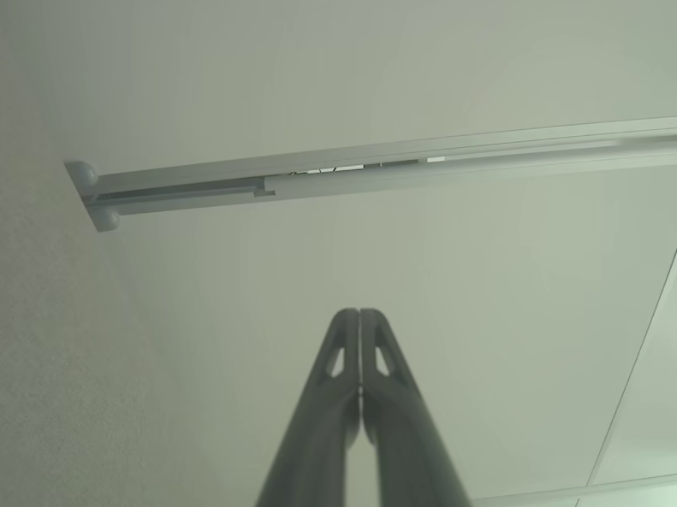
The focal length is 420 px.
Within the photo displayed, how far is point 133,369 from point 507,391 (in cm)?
71.4

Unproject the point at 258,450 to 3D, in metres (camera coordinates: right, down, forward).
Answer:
(-0.190, 0.466, 0.995)

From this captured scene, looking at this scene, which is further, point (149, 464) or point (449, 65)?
point (449, 65)

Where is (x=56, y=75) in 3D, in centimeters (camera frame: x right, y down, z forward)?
(-36.5, -23.1, 55.9)

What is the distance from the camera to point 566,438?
94.1 centimetres

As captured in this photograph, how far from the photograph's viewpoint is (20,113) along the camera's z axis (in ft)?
1.071

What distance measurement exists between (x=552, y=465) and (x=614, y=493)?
249 mm

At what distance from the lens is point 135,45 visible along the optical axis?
0.542 meters

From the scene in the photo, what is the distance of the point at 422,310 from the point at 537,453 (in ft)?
1.798

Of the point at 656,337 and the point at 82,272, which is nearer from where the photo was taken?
the point at 82,272

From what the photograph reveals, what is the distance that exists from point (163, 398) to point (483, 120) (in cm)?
55.2

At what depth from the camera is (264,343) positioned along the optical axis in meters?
0.814

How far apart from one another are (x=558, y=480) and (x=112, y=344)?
111.8 cm

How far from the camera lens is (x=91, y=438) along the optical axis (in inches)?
13.76

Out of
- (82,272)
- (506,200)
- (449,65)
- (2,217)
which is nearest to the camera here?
(2,217)

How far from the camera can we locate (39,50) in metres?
0.542

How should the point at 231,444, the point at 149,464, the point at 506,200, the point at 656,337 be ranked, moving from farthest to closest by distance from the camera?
the point at 231,444
the point at 656,337
the point at 506,200
the point at 149,464

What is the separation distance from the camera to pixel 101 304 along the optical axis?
1.311ft

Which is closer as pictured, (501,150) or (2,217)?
(2,217)

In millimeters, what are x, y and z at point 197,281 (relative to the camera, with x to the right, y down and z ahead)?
(-243, 50, 741)

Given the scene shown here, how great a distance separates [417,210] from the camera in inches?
25.62

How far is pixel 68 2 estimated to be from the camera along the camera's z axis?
51.5 centimetres

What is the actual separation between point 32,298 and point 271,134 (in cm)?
37.8
